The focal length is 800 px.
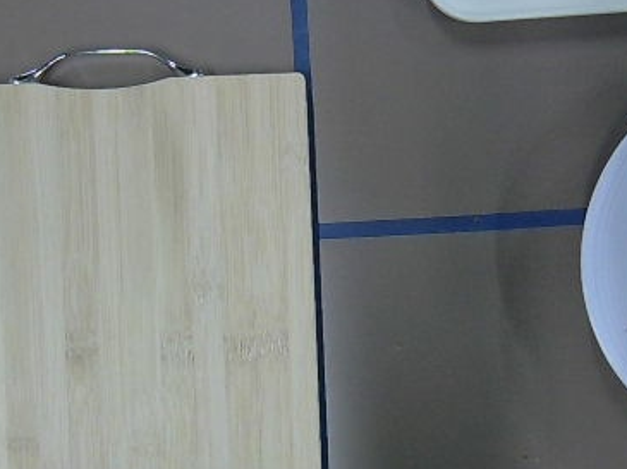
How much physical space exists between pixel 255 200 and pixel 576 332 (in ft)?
0.697

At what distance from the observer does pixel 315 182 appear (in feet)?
1.602

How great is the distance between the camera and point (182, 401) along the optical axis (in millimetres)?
481

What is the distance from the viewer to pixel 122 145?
48.4cm

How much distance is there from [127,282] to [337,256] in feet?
0.419

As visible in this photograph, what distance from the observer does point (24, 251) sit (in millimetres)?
484

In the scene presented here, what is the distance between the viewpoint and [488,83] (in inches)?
19.10

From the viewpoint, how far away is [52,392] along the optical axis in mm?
482

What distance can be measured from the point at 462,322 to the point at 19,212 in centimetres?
27.7

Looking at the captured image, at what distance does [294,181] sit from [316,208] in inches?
0.88

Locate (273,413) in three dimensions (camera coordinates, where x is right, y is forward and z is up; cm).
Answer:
(-2.4, 48.0, -10.8)

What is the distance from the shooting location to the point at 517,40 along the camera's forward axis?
1.591 feet

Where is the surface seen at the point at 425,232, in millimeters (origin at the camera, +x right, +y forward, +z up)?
(68, 486, 1)

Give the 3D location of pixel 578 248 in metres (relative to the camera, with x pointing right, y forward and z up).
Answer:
(0.162, 0.485, -0.008)

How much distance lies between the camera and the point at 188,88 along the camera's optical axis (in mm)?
483

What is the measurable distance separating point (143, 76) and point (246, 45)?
0.065m

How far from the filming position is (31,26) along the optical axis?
1.612 ft
